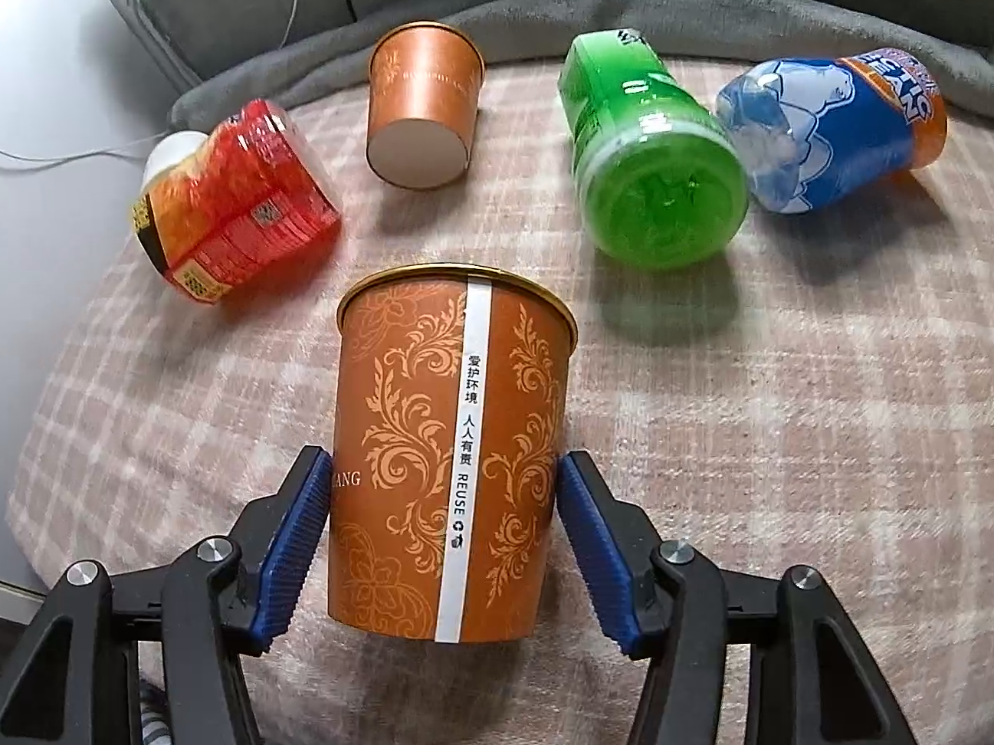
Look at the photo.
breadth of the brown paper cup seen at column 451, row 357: 5 centimetres
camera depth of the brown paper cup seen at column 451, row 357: 10 centimetres
